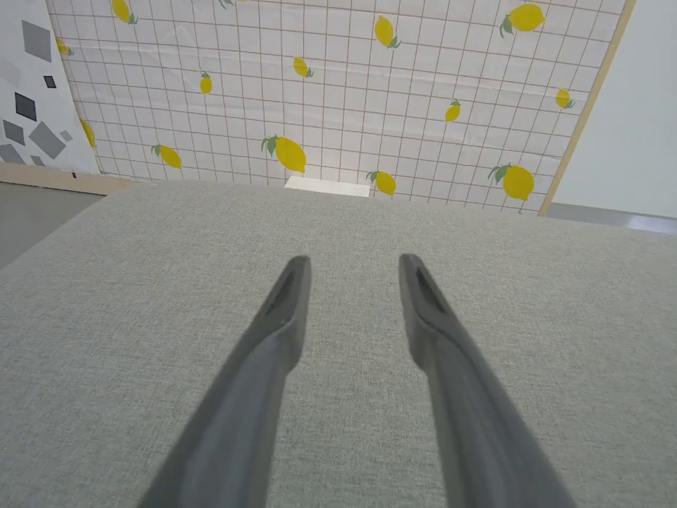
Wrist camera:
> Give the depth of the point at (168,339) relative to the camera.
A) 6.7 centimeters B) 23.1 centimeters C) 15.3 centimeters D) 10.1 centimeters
B
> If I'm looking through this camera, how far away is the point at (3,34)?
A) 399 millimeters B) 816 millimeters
B
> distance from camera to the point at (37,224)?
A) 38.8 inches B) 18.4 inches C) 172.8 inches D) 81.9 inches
A
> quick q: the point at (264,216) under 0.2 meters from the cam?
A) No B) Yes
A
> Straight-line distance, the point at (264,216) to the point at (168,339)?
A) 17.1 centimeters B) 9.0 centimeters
A
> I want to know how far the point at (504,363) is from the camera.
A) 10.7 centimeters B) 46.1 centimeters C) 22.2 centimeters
C
